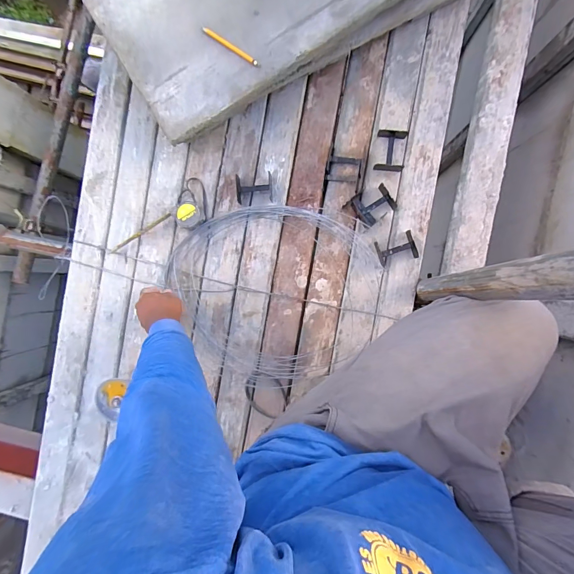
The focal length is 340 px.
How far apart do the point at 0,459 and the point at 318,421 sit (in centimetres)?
120.4

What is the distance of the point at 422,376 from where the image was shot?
0.447 m

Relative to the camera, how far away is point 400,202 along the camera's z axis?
77.5 centimetres

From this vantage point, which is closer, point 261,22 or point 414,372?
point 414,372

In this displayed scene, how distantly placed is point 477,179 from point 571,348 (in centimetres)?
42.0

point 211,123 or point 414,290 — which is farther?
point 414,290

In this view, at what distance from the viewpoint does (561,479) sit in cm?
70.9

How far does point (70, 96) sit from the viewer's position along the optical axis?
127.3cm

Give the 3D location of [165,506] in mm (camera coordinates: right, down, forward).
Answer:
(-66, 119, 187)

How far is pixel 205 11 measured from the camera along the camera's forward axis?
2.245ft

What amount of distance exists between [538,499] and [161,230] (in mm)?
847

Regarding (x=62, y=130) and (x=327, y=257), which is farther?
(x=62, y=130)

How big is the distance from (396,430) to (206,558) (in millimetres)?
306

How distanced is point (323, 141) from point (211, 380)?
608 millimetres

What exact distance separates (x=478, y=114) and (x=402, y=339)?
1.944 ft

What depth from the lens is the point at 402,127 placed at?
773 mm

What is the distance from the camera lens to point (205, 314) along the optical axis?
2.618 feet

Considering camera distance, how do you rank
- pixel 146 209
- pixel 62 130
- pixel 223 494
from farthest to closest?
pixel 62 130, pixel 146 209, pixel 223 494

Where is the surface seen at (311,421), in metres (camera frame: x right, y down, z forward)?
(0.031, 0.173, 0.444)

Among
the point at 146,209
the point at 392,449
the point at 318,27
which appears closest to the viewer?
the point at 392,449

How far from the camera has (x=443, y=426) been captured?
419 mm

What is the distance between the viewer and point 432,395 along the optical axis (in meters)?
0.430

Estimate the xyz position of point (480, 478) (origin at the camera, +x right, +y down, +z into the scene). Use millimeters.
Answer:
(241, 239, 430)
